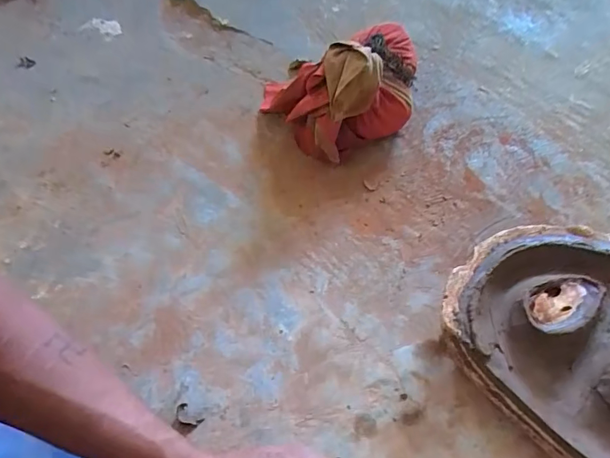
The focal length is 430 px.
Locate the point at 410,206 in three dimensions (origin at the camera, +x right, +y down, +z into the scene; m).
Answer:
(0.138, -0.030, 0.556)

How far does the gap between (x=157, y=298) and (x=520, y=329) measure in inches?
15.74

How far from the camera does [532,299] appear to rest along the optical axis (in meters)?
0.429

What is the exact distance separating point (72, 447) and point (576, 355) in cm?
45.4

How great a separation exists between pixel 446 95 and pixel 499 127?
9.1 centimetres

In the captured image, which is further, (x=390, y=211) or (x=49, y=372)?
(x=390, y=211)

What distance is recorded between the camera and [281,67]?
0.695 metres

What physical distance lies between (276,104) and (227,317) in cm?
32.0

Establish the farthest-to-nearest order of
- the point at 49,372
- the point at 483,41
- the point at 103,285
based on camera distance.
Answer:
the point at 483,41
the point at 103,285
the point at 49,372

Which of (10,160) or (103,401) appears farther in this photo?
(10,160)

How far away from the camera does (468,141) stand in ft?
1.954

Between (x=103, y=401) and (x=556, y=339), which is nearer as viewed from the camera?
(x=103, y=401)

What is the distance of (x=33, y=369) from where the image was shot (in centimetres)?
29.9

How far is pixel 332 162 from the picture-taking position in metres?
0.597

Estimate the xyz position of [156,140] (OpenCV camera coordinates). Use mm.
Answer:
(-215, -128, 621)

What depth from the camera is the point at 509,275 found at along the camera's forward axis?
1.471 feet

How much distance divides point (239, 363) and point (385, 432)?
167 millimetres

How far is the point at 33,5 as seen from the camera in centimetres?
81.9

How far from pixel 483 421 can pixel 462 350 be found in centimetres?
7.8

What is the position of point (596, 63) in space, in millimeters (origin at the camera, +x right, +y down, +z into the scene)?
(447, -254, 649)

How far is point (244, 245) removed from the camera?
540 mm

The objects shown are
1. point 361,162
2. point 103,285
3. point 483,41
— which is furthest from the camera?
point 483,41

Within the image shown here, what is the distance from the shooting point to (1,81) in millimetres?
707
